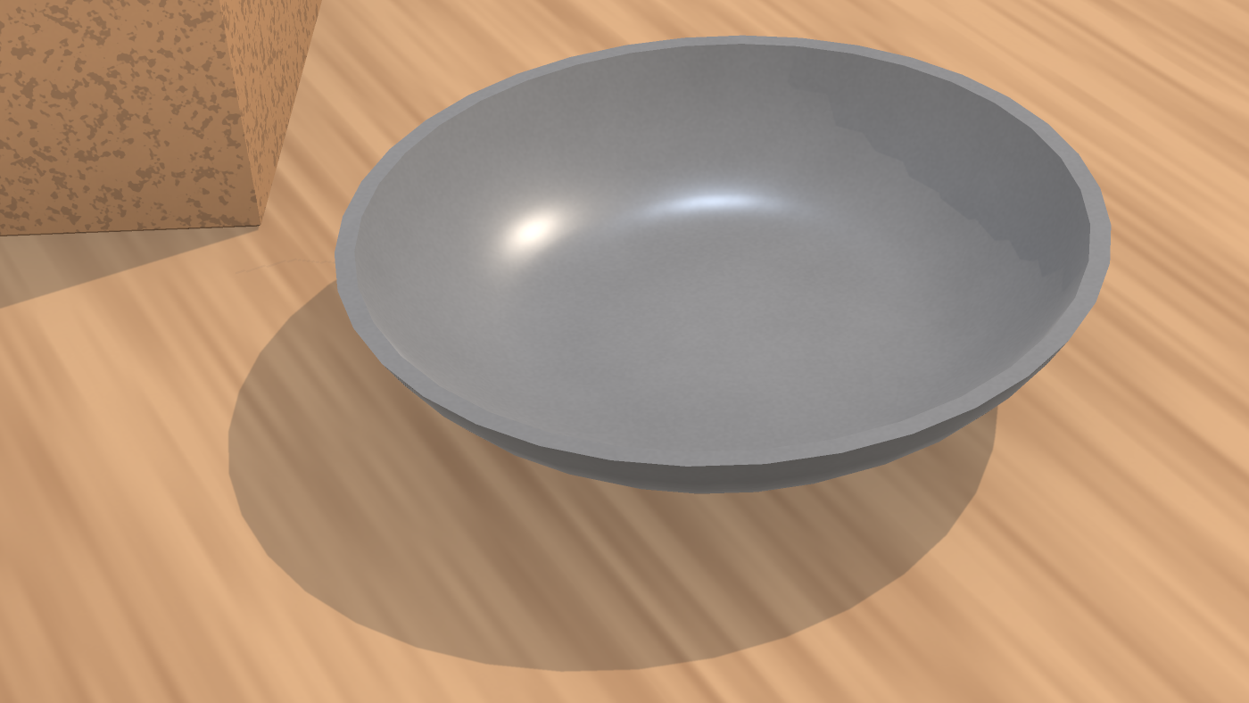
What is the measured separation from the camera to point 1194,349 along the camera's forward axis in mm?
336

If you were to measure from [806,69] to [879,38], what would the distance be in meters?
0.06

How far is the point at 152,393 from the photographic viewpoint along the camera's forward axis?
0.34 m

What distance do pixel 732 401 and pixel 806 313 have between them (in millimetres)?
25

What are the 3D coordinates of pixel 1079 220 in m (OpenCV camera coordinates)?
(0.068, -0.020, 0.324)

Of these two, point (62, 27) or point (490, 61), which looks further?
point (490, 61)

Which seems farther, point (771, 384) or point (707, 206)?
point (707, 206)

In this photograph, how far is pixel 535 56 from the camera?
0.42 m

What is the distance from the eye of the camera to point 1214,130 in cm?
38.7

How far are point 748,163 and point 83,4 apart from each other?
113mm

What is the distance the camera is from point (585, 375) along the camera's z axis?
333 millimetres

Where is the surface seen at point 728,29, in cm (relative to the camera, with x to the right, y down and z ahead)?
(2.0, -6.3, 42.7)

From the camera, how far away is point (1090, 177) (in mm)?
330

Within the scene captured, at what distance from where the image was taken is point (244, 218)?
14.86 inches

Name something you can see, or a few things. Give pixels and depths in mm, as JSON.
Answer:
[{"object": "bowl", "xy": [723, 260], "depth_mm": 356}]

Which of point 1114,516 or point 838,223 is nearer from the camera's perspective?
point 1114,516

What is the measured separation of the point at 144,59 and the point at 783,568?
141mm

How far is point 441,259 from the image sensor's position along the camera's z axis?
345 millimetres
